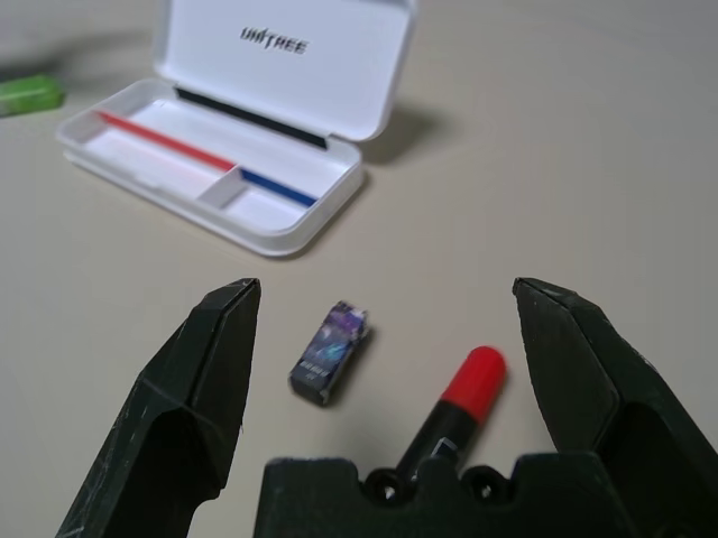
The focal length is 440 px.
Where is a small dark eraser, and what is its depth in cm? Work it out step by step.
Pixel: (330, 352)
Endpoints: (303, 396), (355, 307)
Size in the image = sqrt((355 - 303)**2 + (396 - 307)**2) = 103 px
Actual size ~ 4.1 cm
Depth = focal length * actual size / size in the image = 440 * 4.1 / 103 = 17.5 cm
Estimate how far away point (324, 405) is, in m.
0.174
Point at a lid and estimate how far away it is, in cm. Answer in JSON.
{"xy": [281, 55], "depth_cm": 27.3}
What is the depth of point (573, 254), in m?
0.216
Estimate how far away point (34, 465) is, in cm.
16.4
